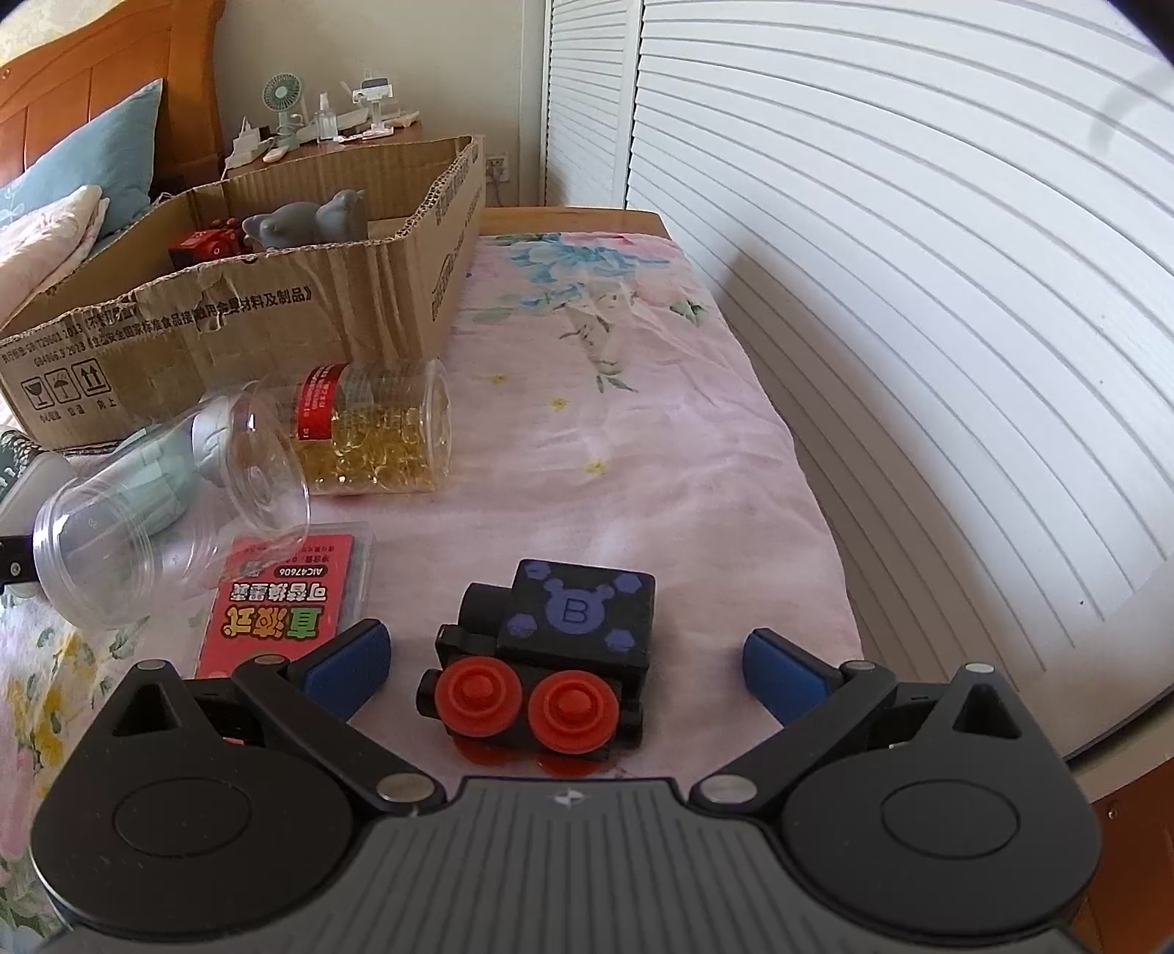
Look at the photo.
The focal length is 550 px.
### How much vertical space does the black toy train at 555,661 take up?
0.026 m

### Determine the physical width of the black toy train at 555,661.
0.050 m

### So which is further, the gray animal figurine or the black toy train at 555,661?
the gray animal figurine

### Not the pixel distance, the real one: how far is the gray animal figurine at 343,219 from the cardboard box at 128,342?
0.151 m

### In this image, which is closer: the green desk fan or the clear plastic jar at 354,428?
the clear plastic jar

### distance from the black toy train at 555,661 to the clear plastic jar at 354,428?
0.101 m

